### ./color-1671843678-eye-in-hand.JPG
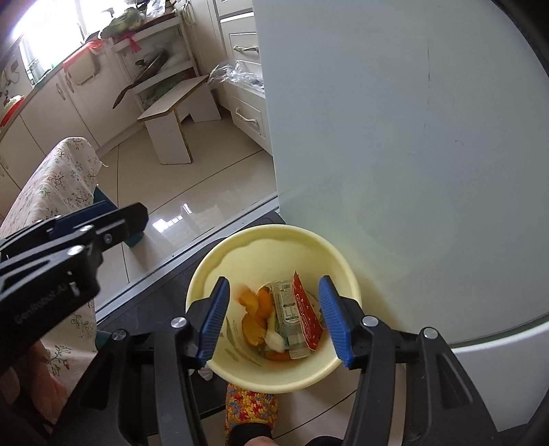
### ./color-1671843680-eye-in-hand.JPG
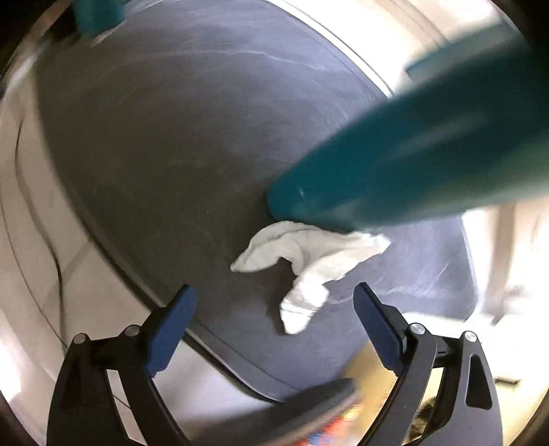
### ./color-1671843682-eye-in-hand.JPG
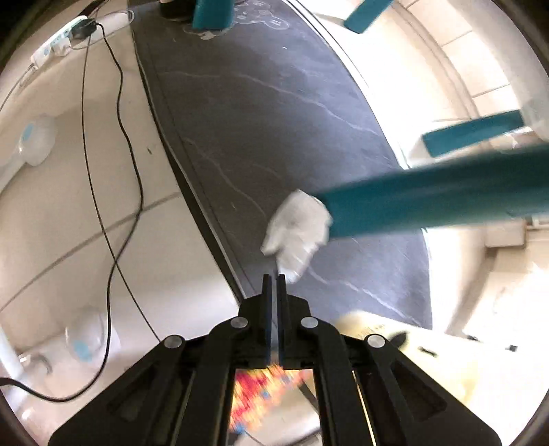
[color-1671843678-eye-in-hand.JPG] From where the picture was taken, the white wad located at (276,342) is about 0.371 metres away.
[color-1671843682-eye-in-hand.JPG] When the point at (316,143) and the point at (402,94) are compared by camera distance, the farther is the point at (402,94).
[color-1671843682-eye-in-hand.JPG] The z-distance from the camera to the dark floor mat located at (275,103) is 0.252 metres.
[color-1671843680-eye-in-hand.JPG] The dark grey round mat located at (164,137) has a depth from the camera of 0.136 metres.
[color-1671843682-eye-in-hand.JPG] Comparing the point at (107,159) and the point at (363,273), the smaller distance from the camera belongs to the point at (107,159).
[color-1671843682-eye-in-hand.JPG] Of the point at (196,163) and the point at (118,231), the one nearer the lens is the point at (118,231).
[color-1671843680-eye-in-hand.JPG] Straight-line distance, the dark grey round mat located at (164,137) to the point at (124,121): 0.047 metres.
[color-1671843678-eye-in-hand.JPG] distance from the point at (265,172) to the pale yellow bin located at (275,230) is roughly 0.463 metres
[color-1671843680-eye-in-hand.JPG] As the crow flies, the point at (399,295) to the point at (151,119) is 0.281 metres.
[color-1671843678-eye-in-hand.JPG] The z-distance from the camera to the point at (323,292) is 0.105 metres.
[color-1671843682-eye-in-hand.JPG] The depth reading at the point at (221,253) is 0.218 metres.
